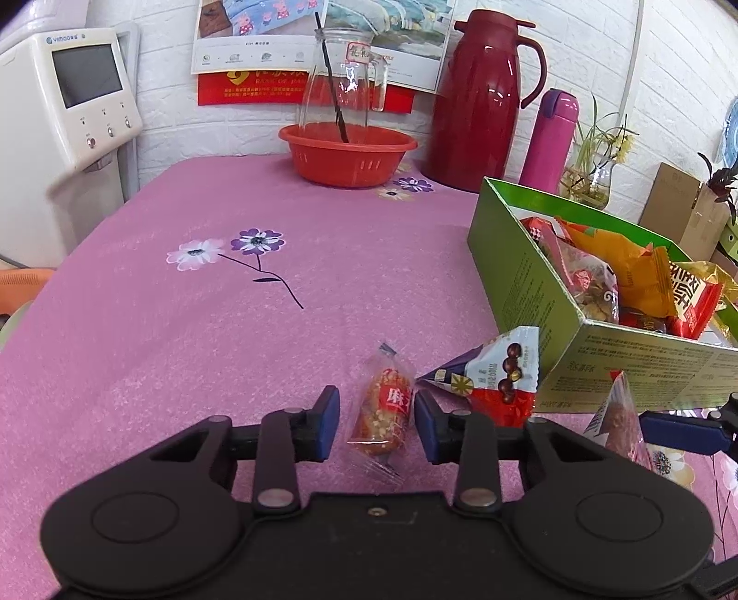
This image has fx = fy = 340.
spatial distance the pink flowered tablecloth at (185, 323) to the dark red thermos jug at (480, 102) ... 18.5 in
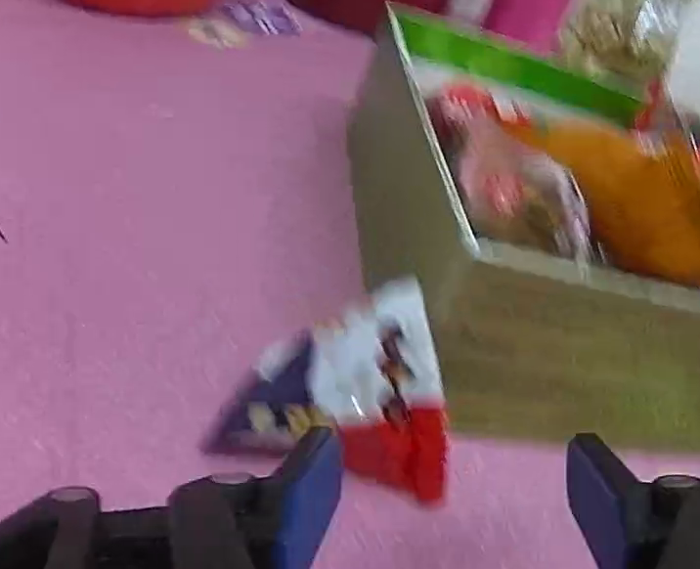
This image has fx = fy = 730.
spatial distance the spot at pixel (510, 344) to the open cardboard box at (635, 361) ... 1.7 in
